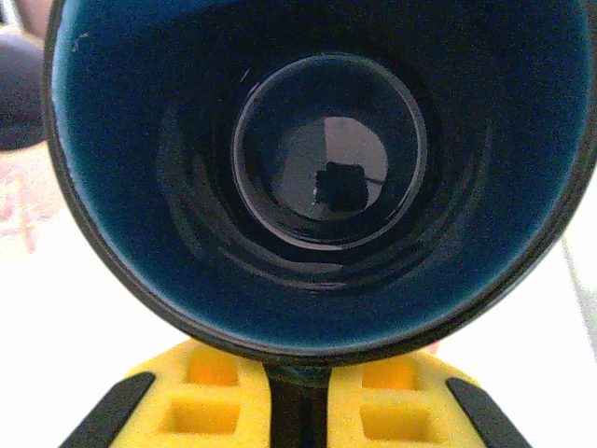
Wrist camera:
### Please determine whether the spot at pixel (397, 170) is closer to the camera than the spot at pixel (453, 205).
No

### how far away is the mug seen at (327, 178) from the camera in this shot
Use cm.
About 13.6 centimetres

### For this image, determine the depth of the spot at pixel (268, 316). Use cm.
About 7.1 centimetres

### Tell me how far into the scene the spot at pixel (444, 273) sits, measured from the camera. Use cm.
About 7.5 centimetres

